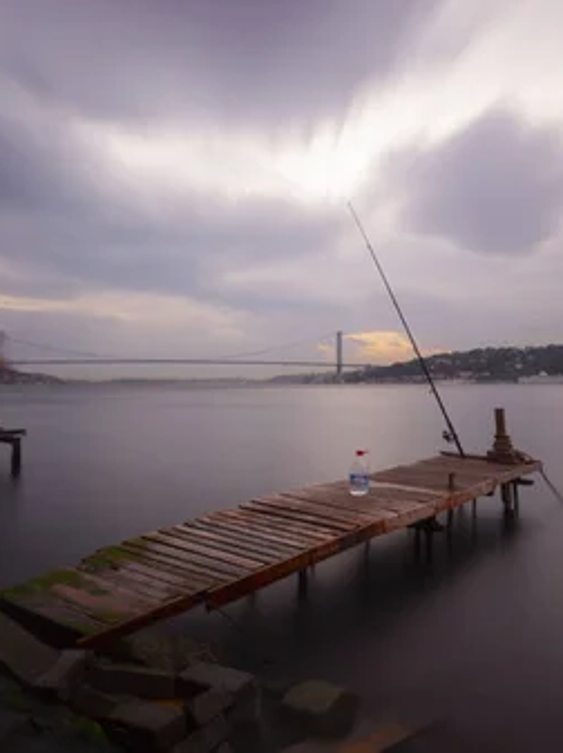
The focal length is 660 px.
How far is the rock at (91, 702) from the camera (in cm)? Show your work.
Edge pixels: (71, 691), (114, 709)
Physical size ≈ 31.7 cm
Size in the image = √((114 − 71)² + (709 − 691)²) = 47 px
Depth = focal length × physical size ÷ size in the image = 660 × 31.7 ÷ 47 = 445.1 cm
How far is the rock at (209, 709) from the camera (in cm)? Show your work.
Edge pixels: (190, 719), (231, 695)
Physical size ≈ 30.9 cm
Size in the image = √((231 − 190)² + (719 − 695)²) = 48 px
Depth = focal length × physical size ÷ size in the image = 660 × 30.9 ÷ 48 = 424.9 cm
